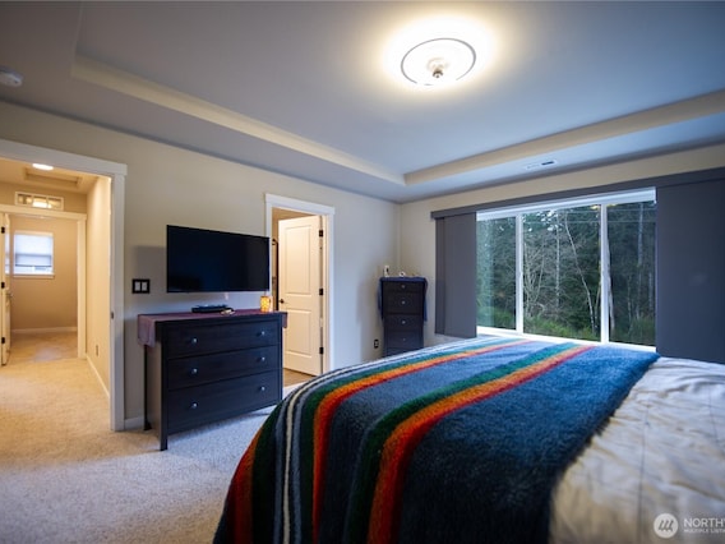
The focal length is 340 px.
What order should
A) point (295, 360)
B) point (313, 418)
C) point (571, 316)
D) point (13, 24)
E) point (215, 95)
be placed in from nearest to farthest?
point (313, 418), point (13, 24), point (215, 95), point (571, 316), point (295, 360)

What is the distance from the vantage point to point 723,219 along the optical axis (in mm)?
2712

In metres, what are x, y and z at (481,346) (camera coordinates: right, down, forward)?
(0.73, 0.45, 2.07)

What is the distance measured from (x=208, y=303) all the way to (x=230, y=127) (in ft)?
5.08

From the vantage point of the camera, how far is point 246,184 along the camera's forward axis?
3.40 meters

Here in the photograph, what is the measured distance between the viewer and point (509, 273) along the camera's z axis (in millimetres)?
4144

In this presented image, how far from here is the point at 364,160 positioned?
3.64 meters

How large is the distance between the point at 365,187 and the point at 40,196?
460cm

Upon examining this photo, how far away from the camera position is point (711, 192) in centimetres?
277

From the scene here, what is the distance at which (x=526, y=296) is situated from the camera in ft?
13.2

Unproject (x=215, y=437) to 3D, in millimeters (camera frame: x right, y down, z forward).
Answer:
(-1125, 1261, 2602)

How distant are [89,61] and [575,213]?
14.1 ft

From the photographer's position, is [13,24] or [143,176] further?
[143,176]

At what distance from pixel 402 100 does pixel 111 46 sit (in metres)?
1.76

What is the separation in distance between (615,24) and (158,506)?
3422 mm

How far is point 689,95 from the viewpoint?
7.66 ft

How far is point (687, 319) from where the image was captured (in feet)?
9.39

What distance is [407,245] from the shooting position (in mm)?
4926

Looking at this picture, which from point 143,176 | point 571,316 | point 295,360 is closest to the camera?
point 143,176

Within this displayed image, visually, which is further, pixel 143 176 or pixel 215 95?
pixel 143 176

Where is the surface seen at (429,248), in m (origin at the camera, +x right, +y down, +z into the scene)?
(0.92, -0.32, 4.67)

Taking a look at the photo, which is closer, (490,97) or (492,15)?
(492,15)

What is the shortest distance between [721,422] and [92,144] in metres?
3.74
